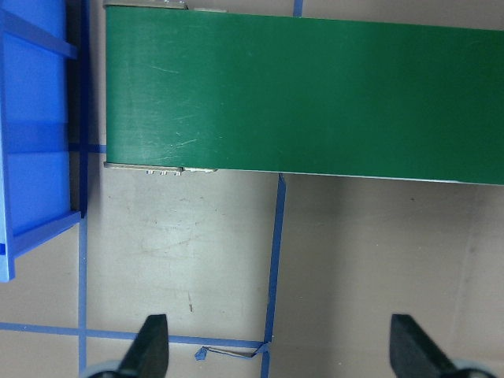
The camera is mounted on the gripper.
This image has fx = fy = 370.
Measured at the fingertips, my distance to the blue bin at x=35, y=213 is 31.2 centimeters.
